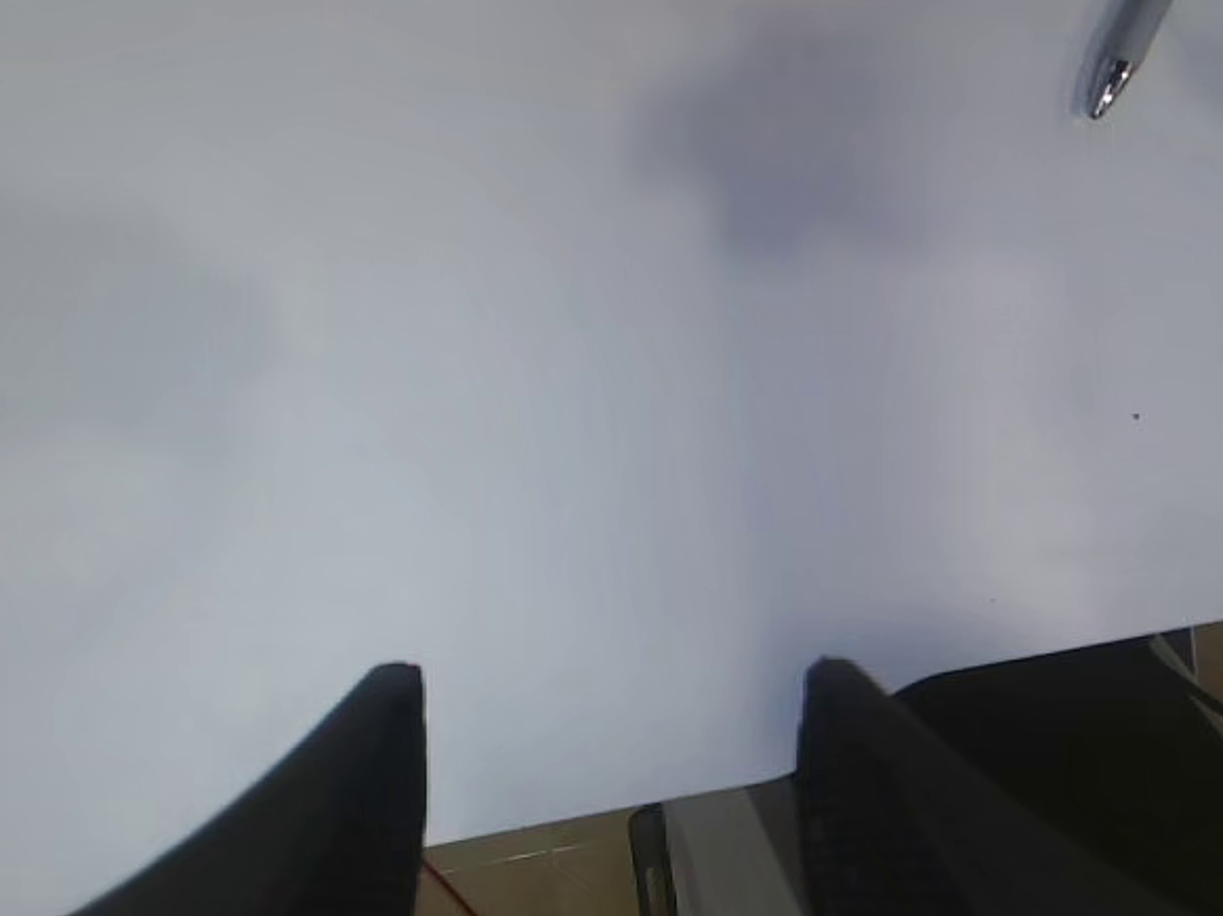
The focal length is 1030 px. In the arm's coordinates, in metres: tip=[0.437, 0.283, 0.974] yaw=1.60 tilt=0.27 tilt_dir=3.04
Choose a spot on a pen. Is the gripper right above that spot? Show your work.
Pen: pixel (1131, 34)
Spot straight below the gripper: (579, 500)
Offset right in the image ~ 0.158 m
Offset up in the image ~ 0.138 m
Image right, in the arm's axes = (cos(yaw), sin(yaw)) = (cos(1.60), sin(1.60)) = (-0.029, 1.000)
Image up, in the arm's axes = (-sin(yaw), cos(yaw)) = (-1.000, -0.029)
Move = offset right * image right + offset up * image up = 0.158 * (-0.029, 1.000) + 0.138 * (-1.000, -0.029) = (-0.143, 0.154) m
Target = tip + move = (0.437, 0.283) + (-0.143, 0.154) = (0.294, 0.437) m
Length of the move = sqrt((-0.143)**2 + 0.154**2) = 0.210 m
Lined up (within 0.02 m)? 0.210 >= 0.02, so no
